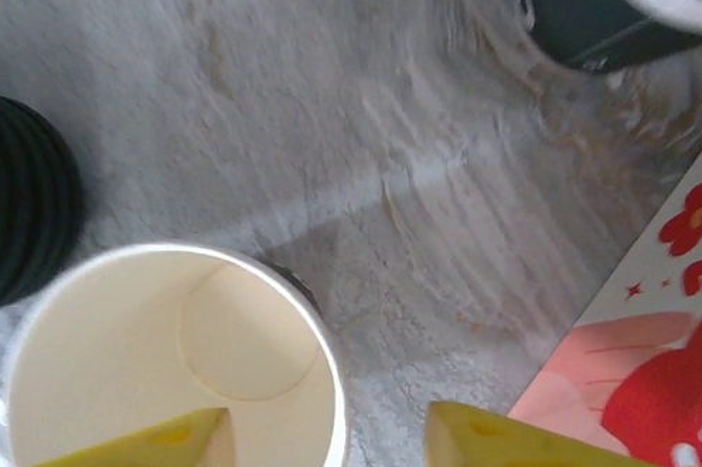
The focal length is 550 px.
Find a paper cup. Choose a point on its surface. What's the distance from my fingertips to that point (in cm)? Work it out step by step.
Where the fingertips would meet: pixel (330, 432), depth ≈ 9.3 cm
Paper cup: pixel (150, 334), depth ≈ 21.5 cm
Ahead = object depth - fingertip depth = 21.5 - 9.3 = 12.2 cm
Right of the fingertips ≈ -6.9 cm
Down from the fingertips ≈ 0.8 cm
Distance = √(ahead² + right² + down²) = √(12.2² + (-6.9)² + 0.8²) = 14.0 cm
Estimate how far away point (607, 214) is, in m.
0.235
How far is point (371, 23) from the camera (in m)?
0.240
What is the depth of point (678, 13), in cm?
13.7
